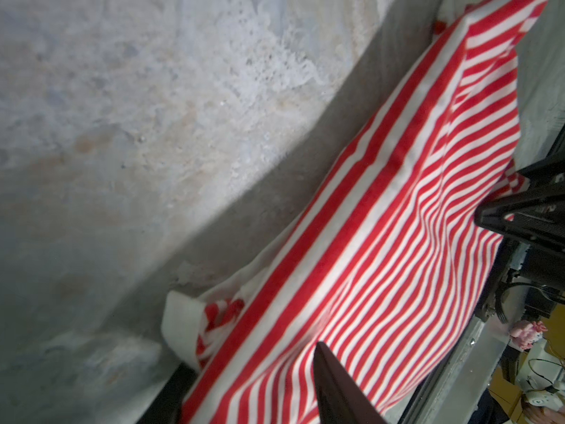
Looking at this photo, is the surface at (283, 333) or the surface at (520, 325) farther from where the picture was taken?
The surface at (520, 325)
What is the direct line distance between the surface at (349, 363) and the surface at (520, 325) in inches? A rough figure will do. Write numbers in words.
Twenty-seven inches
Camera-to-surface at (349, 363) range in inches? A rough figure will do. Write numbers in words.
Five inches
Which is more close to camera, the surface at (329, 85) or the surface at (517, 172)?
The surface at (329, 85)
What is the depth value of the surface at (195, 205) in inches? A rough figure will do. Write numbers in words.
Three inches
